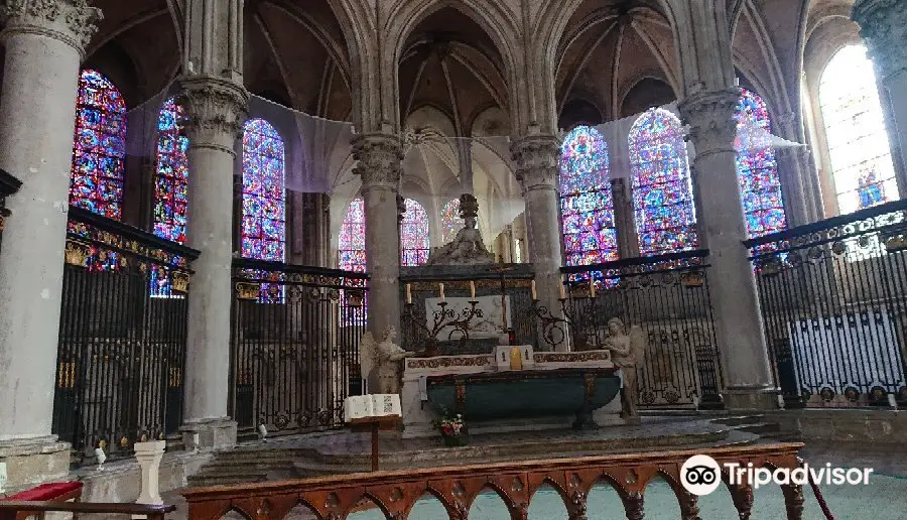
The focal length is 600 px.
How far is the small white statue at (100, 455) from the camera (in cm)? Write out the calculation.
Edge pixels: (98, 441), (102, 469)
Physical span ≈ 33.4 cm
Span in the image = √((102 - 98)² + (469 - 441)²) = 28 px
Depth = focal length × physical span / span in the image = 600 × 33.4 / 28 = 715.7 cm
